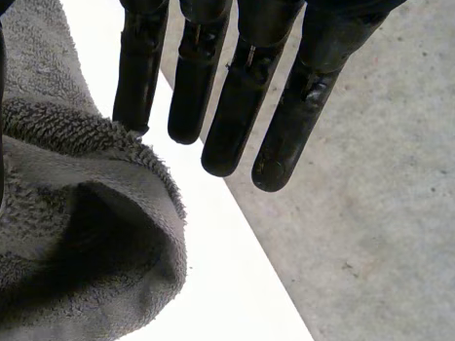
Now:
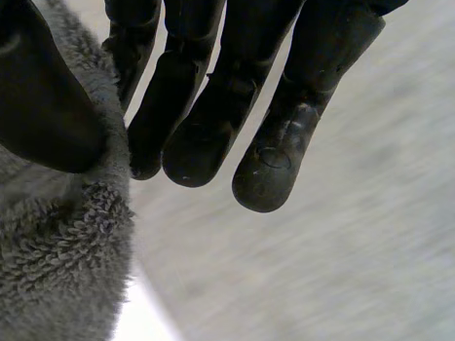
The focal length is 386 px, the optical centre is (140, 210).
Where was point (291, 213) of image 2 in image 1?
[371, 100]
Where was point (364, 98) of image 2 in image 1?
out of view
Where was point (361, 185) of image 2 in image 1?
[447, 72]
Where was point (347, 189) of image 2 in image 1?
[431, 76]
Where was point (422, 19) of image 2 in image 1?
out of view
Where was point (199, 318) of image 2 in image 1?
[267, 196]
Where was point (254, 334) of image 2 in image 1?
[319, 211]
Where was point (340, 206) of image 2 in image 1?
[421, 93]
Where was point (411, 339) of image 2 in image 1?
out of view
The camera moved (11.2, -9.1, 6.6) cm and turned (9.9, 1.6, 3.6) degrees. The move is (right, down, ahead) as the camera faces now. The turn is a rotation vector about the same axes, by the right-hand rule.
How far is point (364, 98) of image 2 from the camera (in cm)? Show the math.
In image 1: out of view, so can't triangulate
Depth by eye ≈ 50.9 cm
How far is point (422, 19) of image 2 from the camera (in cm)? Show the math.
In image 1: out of view, so can't triangulate
Depth by eye ≈ 48.3 cm
